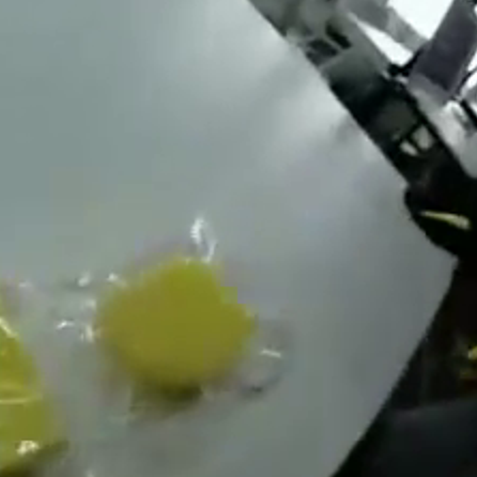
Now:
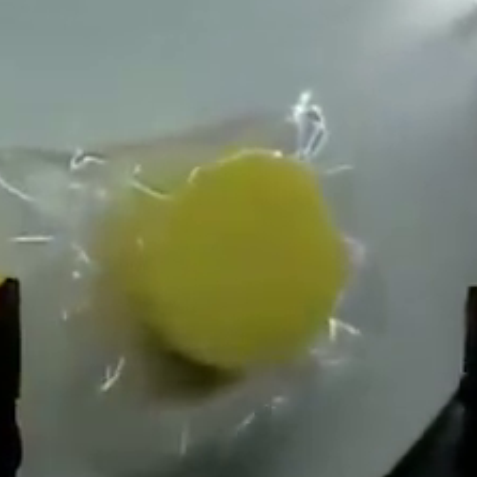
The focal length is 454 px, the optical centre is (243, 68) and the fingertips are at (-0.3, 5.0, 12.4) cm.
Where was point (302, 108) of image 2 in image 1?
[197, 230]
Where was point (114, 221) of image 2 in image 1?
[106, 309]
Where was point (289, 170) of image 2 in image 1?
[196, 264]
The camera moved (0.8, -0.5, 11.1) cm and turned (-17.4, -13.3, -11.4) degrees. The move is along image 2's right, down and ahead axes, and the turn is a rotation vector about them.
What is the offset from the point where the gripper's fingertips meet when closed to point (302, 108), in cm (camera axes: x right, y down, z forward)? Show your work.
In image 1: (197, 230)
Lens distortion: too large to triangulate
Depth ≈ 24.6 cm
Right of the camera = (x - centre x) × depth / focal length = (302 - 243) × 24.6 / 454 = 3.2 cm
Down from the camera = (y - centre y) × depth / focal length = (108 - 68) × 24.6 / 454 = 2.2 cm
From the fingertips = (right, down, depth) - fingertips = (3.2, 2.2, 24.6) - (-0.3, 5.0, 12.4) = (3.5, -2.8, 12.2) cm
Between the fingers? no
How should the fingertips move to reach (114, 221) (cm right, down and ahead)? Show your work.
In image 1: (106, 309)
Lens distortion: too large to triangulate
Depth ≈ 15.0 cm
Right of the camera ≈ -4.6 cm
Down from the camera ≈ 5.4 cm
From the fingertips = (right, down, depth) - fingertips = (-4.6, 5.4, 15.0) - (-0.3, 5.0, 12.4) = (-4.3, 0.4, 2.6) cm
Between the fingers? no
